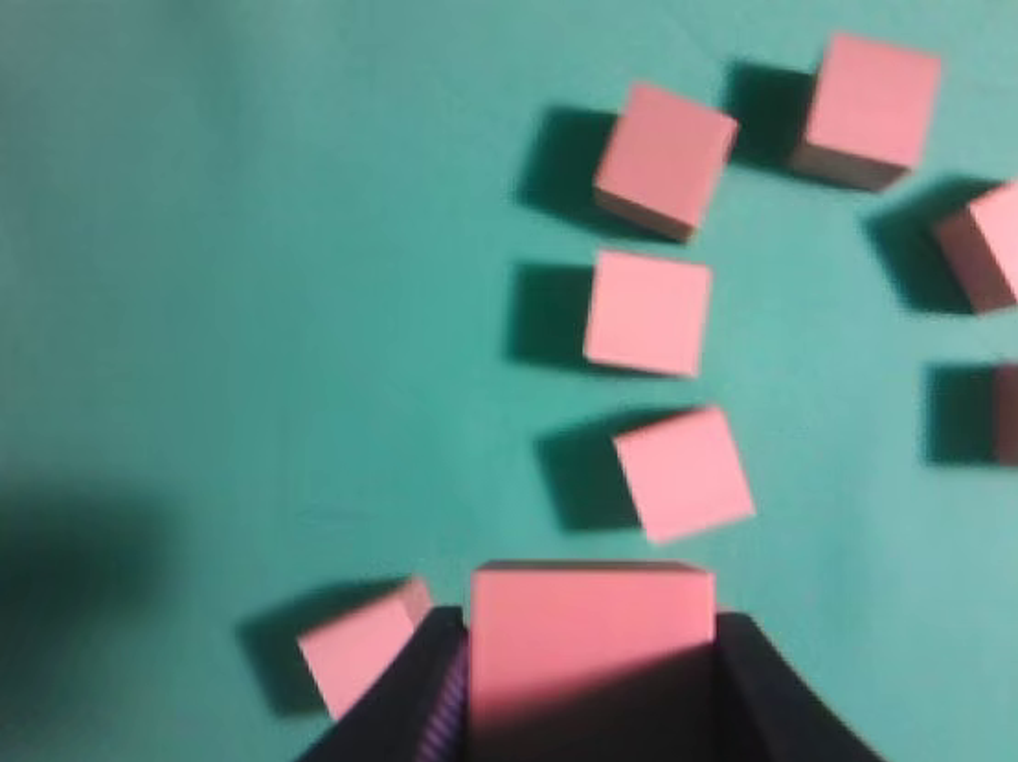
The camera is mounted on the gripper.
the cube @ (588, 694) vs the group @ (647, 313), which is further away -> group
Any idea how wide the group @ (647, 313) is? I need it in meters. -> 0.031
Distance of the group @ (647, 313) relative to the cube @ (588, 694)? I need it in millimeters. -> 150
